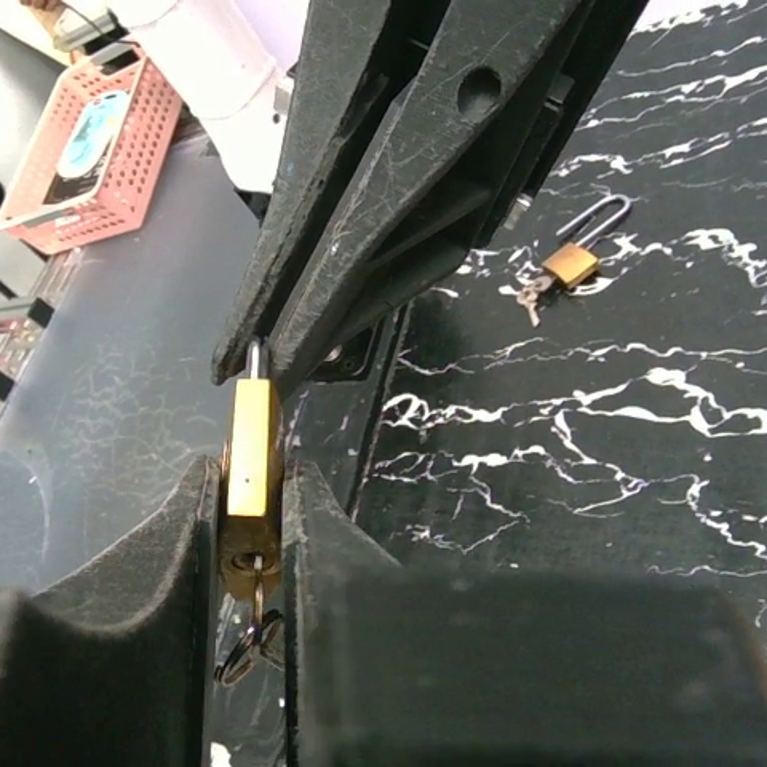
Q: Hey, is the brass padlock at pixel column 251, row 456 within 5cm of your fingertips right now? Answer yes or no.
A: yes
